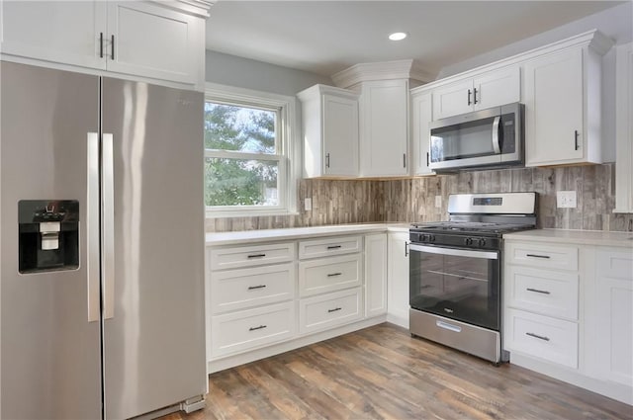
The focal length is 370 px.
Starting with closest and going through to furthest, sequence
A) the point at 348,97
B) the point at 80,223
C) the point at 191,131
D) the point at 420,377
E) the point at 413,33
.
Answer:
the point at 80,223
the point at 191,131
the point at 420,377
the point at 413,33
the point at 348,97

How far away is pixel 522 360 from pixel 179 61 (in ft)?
9.47

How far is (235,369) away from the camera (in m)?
2.57

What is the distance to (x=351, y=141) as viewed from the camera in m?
3.60

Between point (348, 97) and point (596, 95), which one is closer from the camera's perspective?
point (596, 95)

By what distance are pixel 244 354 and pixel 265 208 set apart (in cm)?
130

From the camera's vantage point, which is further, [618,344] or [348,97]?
[348,97]

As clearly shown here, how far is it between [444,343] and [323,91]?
237 cm

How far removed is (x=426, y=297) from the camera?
300cm

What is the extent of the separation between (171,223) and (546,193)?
8.83 ft

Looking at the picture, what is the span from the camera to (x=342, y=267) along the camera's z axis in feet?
10.2

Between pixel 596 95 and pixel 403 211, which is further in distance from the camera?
pixel 403 211

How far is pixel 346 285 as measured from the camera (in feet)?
10.3

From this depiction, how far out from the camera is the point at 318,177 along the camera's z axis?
3492mm

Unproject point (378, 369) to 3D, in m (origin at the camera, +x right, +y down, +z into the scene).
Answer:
(0.42, 1.08, 2.52)

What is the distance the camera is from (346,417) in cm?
196

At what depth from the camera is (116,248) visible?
179 cm

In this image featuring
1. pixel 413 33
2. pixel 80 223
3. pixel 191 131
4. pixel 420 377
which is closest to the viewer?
pixel 80 223

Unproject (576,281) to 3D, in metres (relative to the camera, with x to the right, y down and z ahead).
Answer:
(1.57, 0.43, 2.25)

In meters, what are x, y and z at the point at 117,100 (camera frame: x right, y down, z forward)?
(-0.96, -0.53, 1.79)

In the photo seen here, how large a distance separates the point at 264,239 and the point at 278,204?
938 millimetres

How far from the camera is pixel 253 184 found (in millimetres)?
3377

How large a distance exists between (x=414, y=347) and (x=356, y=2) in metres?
2.51
